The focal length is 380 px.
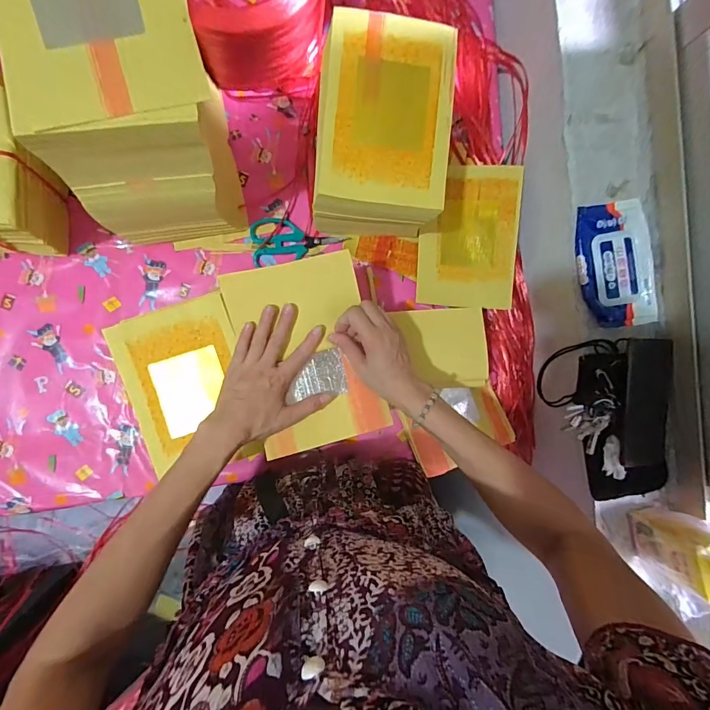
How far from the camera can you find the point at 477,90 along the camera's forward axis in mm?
633

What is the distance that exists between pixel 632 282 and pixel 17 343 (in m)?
0.878

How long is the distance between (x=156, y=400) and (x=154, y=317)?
11.3 centimetres

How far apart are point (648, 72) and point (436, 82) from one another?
12.04 inches

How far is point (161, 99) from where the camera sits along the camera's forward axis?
35.4 cm

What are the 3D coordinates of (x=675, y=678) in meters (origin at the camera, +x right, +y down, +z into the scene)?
(0.175, 0.176, 0.206)

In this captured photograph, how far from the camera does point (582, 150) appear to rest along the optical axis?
0.535 m

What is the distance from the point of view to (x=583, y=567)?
33.3cm

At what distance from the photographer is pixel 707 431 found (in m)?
0.471

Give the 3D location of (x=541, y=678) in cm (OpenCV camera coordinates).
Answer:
(9.2, 15.9, 18.7)

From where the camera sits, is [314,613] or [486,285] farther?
[486,285]

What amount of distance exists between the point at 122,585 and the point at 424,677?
0.851ft

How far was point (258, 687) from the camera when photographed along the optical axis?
0.193 meters

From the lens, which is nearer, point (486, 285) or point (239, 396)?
point (239, 396)

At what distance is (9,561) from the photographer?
3.866 feet

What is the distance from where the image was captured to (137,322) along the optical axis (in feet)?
1.666

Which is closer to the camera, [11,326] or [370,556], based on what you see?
[370,556]

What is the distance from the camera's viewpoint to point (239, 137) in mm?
599

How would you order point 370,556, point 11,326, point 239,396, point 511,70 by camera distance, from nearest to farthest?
point 370,556, point 239,396, point 11,326, point 511,70

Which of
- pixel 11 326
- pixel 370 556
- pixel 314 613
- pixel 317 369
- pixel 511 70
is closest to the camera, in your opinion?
pixel 314 613

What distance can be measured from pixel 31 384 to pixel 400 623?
616mm

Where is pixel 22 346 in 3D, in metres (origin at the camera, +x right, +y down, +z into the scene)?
(-0.487, -0.013, 0.554)

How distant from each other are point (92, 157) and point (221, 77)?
0.313 m
